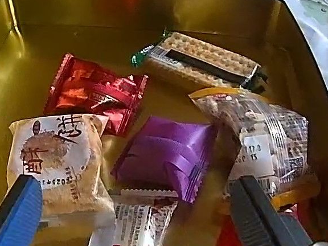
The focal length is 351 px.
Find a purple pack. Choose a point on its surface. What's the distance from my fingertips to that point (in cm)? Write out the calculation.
Where the fingertips would meet: pixel (134, 177), depth ≈ 13.1 cm
Purple pack: pixel (167, 155), depth ≈ 20.4 cm
Forward = object depth − fingertip depth = 20.4 − 13.1 = 7.3 cm
Right of the fingertips ≈ 1.9 cm
Down from the fingertips ≈ 0.6 cm
Total distance = √(forward² + right² + down²) = √(7.3² + 1.9² + 0.6²) = 7.6 cm
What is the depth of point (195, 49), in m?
0.294
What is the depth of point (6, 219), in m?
0.088
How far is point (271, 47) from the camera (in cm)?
32.6
